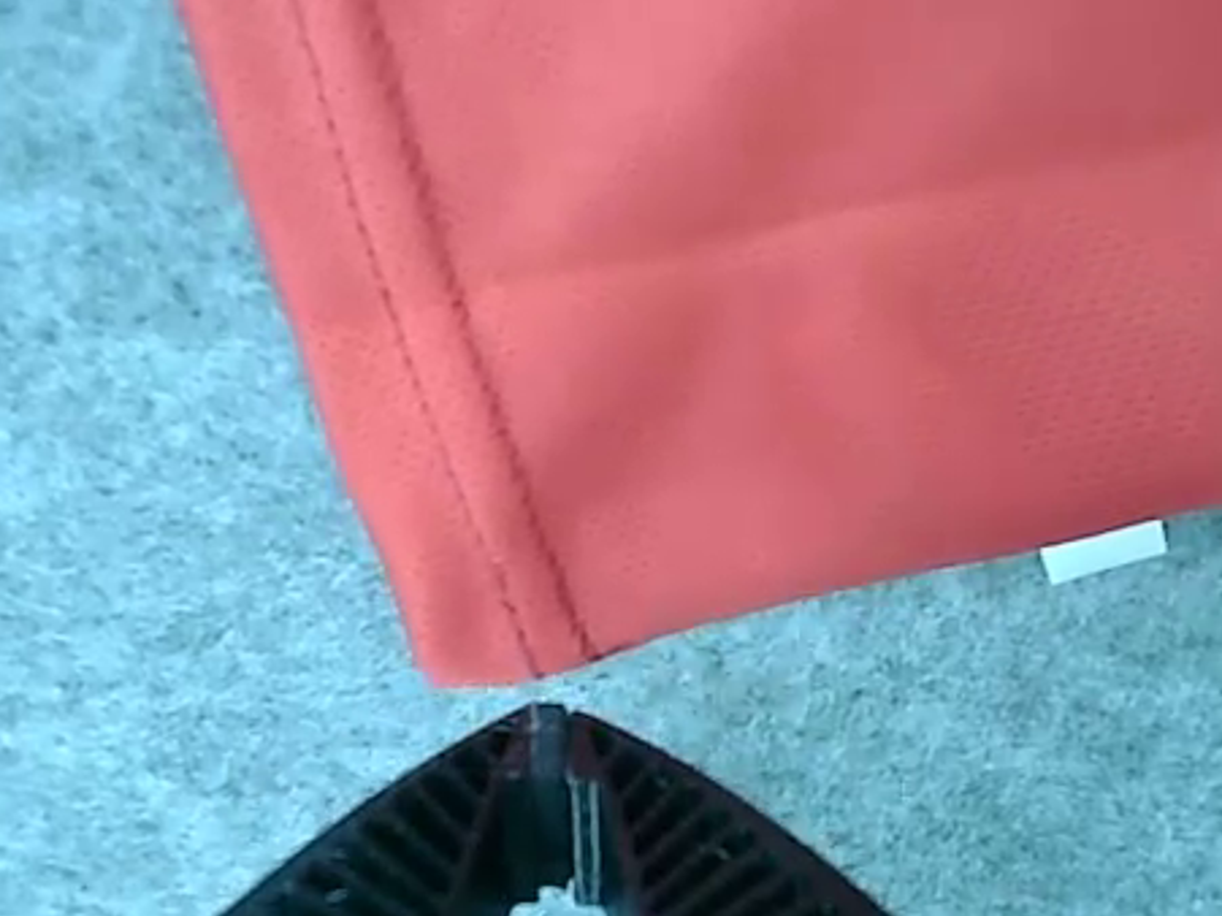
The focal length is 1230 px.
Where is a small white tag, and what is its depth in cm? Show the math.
Position in the image: (1104, 551)
Edge pixels: (1044, 568), (1167, 537)
Apparent span = √((1167 - 1044)² + (568 - 537)²) = 127 px
Physical span ≈ 1.5 cm
Depth = focal length × physical span / apparent span = 1230 × 1.5 / 127 = 14.5 cm
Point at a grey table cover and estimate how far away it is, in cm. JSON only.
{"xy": [31, 573], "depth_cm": 14.9}
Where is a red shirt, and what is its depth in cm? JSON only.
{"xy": [868, 247], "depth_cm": 13.2}
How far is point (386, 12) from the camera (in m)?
0.123
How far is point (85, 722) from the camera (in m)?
0.158
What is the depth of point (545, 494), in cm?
14.1
